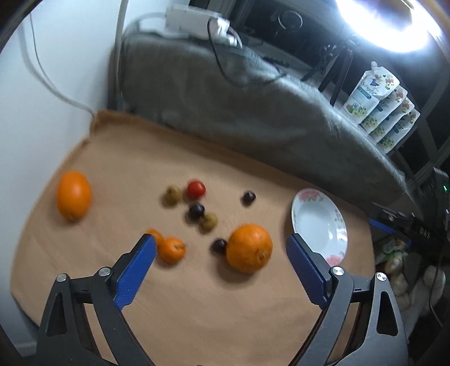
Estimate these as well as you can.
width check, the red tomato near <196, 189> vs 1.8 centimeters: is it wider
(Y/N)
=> Y
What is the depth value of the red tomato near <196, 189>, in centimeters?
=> Somewhere near 25.4 centimeters.
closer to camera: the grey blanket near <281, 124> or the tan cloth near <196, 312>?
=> The tan cloth is closer.
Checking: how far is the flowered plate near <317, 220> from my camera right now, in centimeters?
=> Its depth is about 31.4 centimeters.
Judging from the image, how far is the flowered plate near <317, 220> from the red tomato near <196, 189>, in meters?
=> About 0.256 meters, straight-line.
